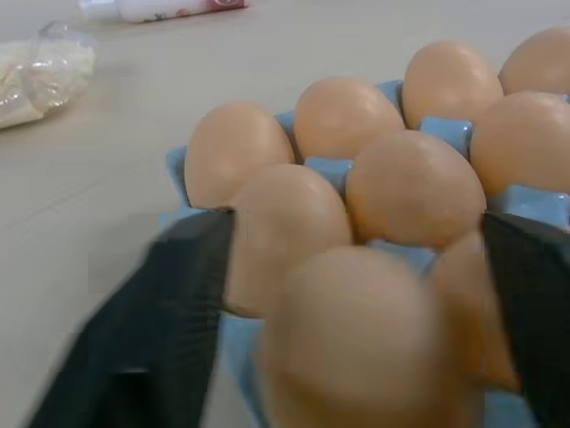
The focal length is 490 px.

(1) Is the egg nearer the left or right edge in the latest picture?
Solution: Right
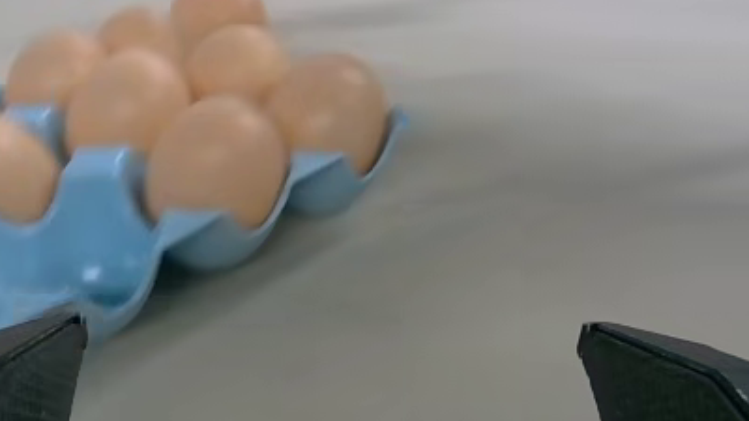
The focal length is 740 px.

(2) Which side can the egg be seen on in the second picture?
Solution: Left
